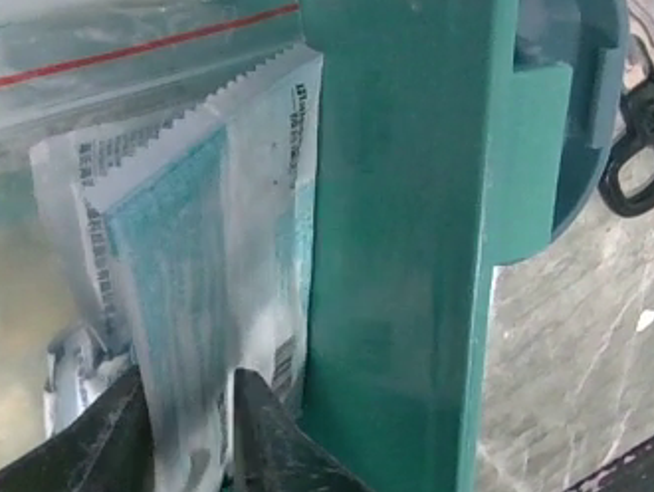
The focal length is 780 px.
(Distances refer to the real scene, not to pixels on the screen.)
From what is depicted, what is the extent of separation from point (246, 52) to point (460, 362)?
63mm

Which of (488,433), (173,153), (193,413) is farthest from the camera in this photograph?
(488,433)

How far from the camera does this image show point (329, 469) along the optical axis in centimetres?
9.9

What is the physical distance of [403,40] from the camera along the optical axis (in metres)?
0.114

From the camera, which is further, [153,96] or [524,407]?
[524,407]

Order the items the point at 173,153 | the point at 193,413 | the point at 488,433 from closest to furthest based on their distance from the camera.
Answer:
the point at 173,153
the point at 193,413
the point at 488,433

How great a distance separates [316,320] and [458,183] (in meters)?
0.065

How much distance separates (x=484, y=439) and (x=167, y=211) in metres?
0.247

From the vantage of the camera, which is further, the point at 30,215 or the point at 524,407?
the point at 524,407

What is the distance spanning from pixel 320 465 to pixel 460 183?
1.66 inches

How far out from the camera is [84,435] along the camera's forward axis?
0.109 meters

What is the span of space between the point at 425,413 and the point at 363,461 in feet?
0.133

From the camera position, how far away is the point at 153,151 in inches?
4.44

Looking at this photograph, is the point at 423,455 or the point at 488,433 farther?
the point at 488,433

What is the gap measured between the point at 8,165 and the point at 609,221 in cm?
23.8

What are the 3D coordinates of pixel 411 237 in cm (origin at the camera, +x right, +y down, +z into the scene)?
(1.3, -0.1, 12.5)

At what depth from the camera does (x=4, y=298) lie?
13.4cm

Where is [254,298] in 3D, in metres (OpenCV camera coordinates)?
(-0.013, 0.010, 0.142)

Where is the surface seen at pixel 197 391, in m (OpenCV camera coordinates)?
(-0.023, 0.026, 0.134)

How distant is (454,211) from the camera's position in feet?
0.368

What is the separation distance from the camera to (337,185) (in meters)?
0.144

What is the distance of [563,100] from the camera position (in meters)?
0.104

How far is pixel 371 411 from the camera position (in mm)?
152
